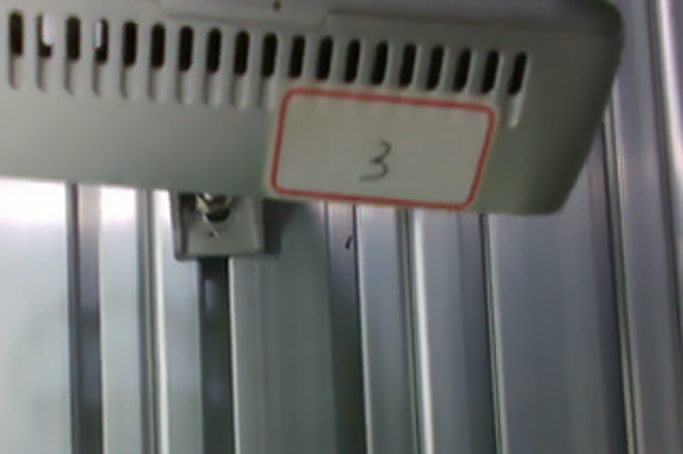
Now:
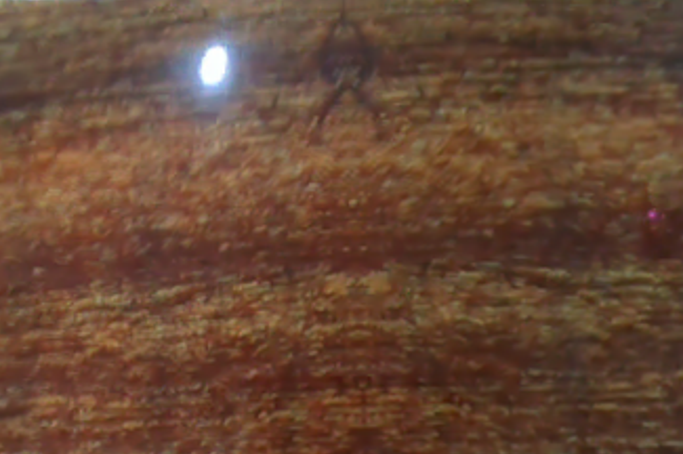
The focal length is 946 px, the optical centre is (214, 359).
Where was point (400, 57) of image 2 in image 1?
out of view
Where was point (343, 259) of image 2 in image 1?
out of view
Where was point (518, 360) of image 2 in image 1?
out of view
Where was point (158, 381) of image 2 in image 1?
out of view
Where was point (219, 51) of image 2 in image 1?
out of view
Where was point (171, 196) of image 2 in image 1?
out of view
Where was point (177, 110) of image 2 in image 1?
out of view
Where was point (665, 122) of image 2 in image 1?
out of view
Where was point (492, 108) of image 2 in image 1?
out of view
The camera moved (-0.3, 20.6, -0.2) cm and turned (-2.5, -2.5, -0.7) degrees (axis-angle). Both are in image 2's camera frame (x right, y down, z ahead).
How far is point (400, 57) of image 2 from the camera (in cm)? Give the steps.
In image 1: out of view, so can't triangulate
Depth by eye ≈ 27.9 cm
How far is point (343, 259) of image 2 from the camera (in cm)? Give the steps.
In image 1: out of view, so can't triangulate
Depth by eye ≈ 27.7 cm
